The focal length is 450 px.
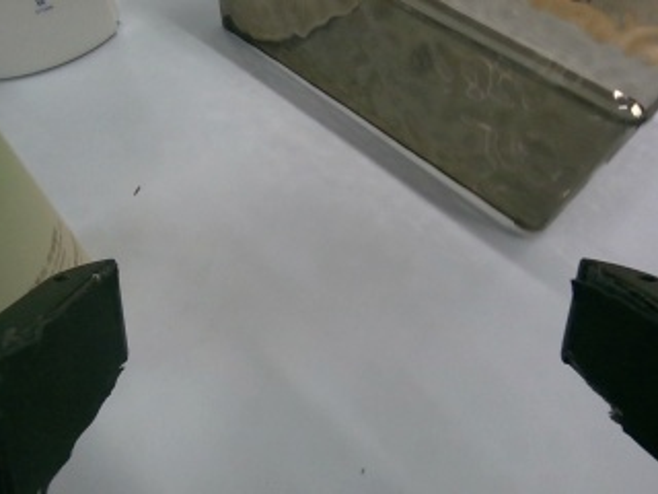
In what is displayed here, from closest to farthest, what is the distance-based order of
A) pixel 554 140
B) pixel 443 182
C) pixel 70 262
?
pixel 70 262
pixel 554 140
pixel 443 182

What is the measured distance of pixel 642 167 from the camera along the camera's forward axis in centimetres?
27.3

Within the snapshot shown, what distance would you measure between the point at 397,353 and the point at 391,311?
0.020 m

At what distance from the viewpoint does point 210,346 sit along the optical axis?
19.3 cm

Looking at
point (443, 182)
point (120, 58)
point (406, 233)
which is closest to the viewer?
point (406, 233)

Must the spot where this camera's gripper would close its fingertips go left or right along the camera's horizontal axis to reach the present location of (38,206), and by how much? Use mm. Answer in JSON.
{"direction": "left", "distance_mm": 97}

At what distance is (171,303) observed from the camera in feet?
0.664

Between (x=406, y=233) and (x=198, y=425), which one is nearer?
(x=198, y=425)

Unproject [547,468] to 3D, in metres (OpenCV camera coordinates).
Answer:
(0.086, 0.088, 0.181)

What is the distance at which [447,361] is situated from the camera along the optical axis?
0.657ft

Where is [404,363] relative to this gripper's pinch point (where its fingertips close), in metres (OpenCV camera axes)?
(0.030, 0.044, 0.085)

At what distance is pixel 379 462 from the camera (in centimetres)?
17.6

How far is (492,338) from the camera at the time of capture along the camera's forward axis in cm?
20.8

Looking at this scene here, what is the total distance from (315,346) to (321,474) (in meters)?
0.051

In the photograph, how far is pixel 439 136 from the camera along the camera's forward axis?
0.236m

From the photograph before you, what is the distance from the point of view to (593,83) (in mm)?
170

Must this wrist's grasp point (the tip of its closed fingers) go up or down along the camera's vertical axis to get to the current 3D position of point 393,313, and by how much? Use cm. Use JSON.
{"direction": "down", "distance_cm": 2.5}

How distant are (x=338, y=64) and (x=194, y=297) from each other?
153 millimetres

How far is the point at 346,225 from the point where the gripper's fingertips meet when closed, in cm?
12.2

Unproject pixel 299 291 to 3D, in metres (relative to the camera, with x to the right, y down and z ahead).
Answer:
(-0.014, 0.021, 0.211)

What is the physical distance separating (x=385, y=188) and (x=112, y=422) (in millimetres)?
173

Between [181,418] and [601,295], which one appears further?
[181,418]

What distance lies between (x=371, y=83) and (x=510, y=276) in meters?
0.126

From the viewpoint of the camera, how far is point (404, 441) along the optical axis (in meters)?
0.181

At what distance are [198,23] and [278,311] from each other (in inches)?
9.10

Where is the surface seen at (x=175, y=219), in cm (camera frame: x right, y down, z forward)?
(-7.9, -1.4, 22.7)

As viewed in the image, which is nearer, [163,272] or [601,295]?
[601,295]
